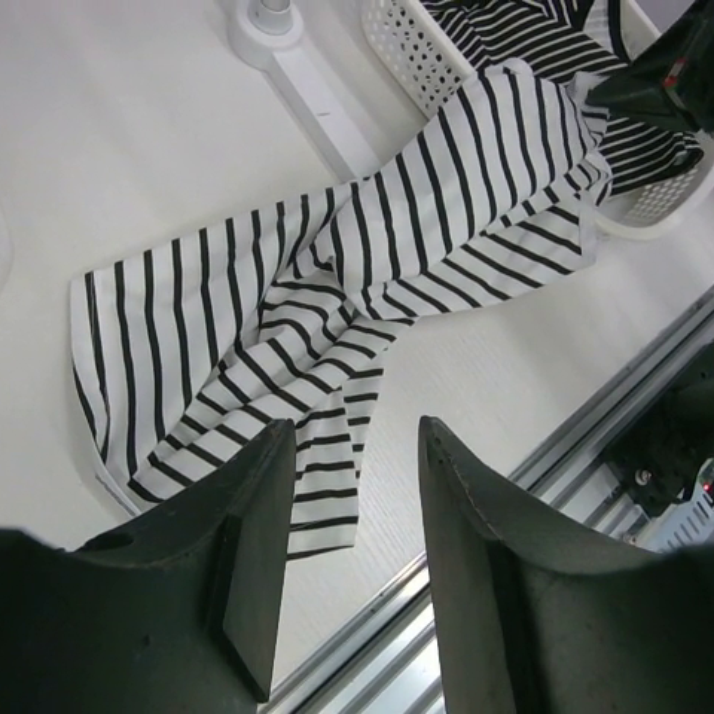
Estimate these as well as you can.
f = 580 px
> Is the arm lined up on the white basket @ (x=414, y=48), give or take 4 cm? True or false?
false
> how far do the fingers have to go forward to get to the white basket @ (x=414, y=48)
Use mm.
That'd be 411 mm.
